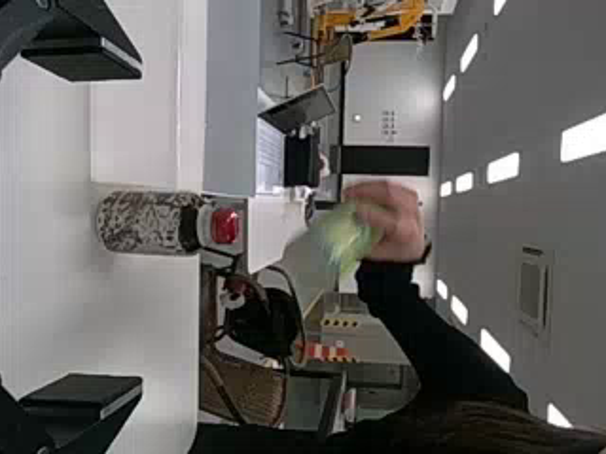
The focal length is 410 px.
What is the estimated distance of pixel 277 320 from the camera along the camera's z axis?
1.744m

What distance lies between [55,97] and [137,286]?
8.81 inches

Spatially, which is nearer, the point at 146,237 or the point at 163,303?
the point at 146,237

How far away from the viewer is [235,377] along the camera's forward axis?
1737 millimetres

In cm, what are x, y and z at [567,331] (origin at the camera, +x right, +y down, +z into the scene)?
(210.3, 83.9, 308.2)

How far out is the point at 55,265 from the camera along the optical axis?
1.239ft

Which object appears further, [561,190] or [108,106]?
[561,190]

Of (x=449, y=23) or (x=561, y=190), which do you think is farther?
(x=449, y=23)

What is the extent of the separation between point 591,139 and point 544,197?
80.7 cm

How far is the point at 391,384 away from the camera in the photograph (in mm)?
7026

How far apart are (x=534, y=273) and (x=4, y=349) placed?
4.161 metres

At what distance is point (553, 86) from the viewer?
3467 mm

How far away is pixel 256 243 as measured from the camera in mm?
1342

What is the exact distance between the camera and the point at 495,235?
4728mm

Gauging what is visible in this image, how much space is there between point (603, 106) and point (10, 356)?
3522 millimetres

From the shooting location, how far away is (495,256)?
15.400 feet

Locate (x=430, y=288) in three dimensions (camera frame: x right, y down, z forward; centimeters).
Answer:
(220.5, 105.9, 690.0)

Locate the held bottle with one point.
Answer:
(345, 237)
